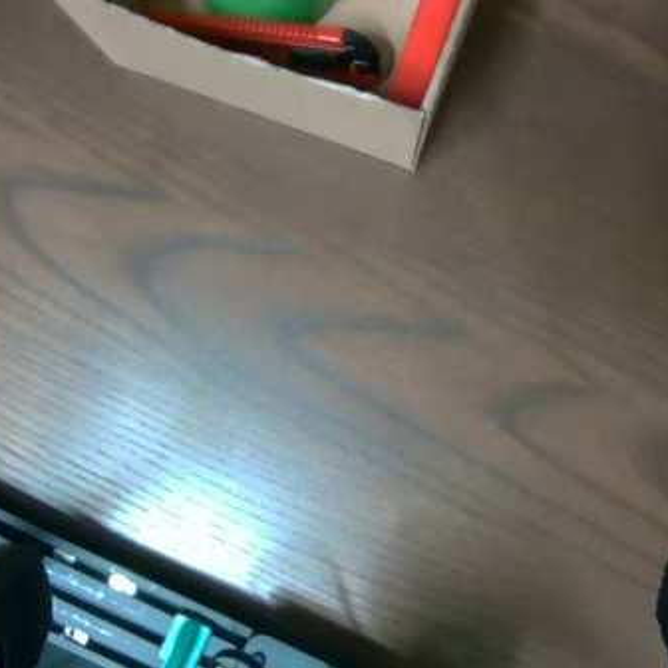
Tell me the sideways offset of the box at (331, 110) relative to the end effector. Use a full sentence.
With respect to the gripper tips, the lateral displacement of the box at (331, 110) is 1.1cm to the left.
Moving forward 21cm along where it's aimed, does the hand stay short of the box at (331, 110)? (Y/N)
Y
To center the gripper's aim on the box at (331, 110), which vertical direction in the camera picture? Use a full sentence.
Seen from the hand camera, aiming at the box at (331, 110) calls for a shift up.
